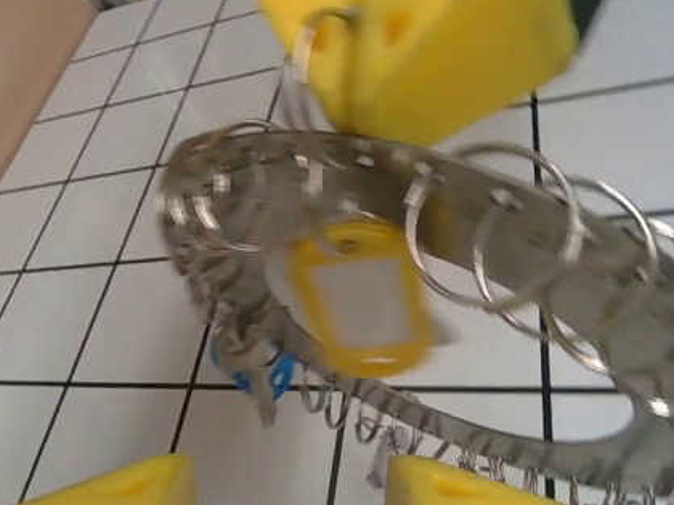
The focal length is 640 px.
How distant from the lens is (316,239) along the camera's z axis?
104 millimetres

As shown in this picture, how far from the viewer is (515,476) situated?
0.288m

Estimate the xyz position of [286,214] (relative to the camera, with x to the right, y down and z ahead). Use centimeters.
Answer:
(-0.8, -0.6, 10.4)

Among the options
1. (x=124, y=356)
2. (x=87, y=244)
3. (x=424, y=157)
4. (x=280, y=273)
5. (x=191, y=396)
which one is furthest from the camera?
(x=87, y=244)

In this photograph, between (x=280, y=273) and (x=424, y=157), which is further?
(x=280, y=273)

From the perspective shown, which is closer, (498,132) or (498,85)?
(498,85)

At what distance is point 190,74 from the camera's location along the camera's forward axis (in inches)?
23.37

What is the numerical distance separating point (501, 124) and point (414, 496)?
371 millimetres

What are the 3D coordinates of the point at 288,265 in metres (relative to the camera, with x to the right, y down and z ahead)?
(-0.009, 0.002, 0.111)

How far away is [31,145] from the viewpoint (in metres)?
0.623

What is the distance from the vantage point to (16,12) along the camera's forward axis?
69.1cm

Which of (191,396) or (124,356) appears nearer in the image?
(191,396)

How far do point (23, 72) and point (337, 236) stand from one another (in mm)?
717

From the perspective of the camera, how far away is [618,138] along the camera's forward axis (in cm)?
38.1

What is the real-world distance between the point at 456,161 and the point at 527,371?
25.0 cm

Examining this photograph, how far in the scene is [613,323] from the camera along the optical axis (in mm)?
97

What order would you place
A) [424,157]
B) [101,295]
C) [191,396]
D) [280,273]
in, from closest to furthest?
[424,157], [280,273], [191,396], [101,295]

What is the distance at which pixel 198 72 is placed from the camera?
59.1 cm

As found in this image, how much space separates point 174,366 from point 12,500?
128 millimetres

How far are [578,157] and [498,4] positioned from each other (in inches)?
12.46

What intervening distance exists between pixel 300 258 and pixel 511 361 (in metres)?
0.239

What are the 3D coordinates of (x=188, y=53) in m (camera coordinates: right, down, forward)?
(-0.147, -0.197, 0.618)

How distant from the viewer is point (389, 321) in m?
0.113
